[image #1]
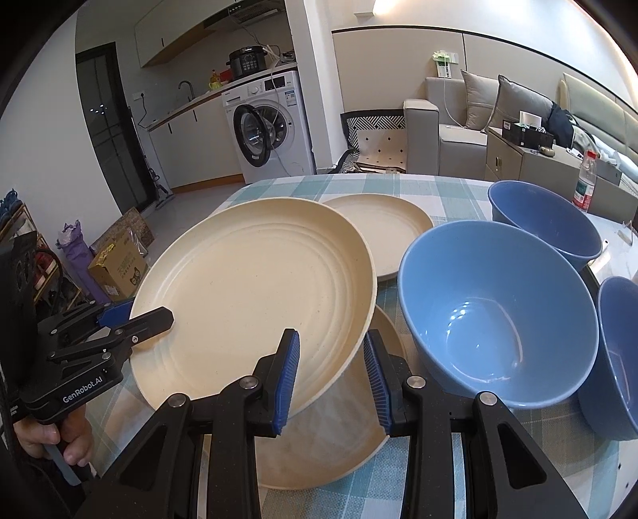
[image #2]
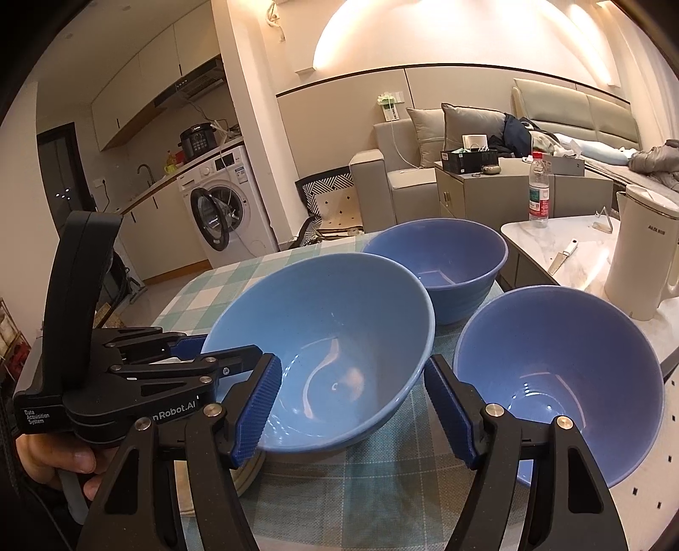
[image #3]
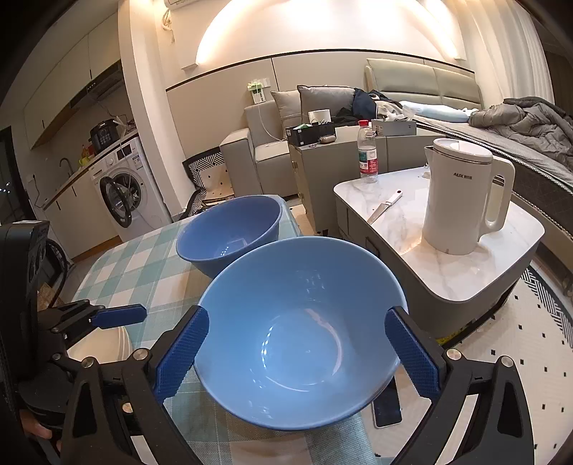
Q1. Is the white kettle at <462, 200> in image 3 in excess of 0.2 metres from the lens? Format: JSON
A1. {"result": true}

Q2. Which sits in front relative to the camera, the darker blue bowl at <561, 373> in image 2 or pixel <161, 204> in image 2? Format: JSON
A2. {"result": "darker blue bowl at <561, 373> in image 2"}

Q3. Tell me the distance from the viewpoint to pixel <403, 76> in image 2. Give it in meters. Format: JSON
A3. {"result_m": 1.44}

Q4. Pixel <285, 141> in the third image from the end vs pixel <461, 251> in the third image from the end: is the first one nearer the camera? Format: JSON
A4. {"result": false}

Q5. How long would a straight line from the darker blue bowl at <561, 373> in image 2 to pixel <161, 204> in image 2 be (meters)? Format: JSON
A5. {"result_m": 2.48}

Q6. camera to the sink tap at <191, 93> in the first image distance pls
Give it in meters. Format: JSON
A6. {"result_m": 1.75}

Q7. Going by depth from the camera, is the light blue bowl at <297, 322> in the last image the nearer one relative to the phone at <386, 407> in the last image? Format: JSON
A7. {"result": true}

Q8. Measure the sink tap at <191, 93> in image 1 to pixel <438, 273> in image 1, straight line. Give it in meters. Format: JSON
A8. {"result_m": 2.95}

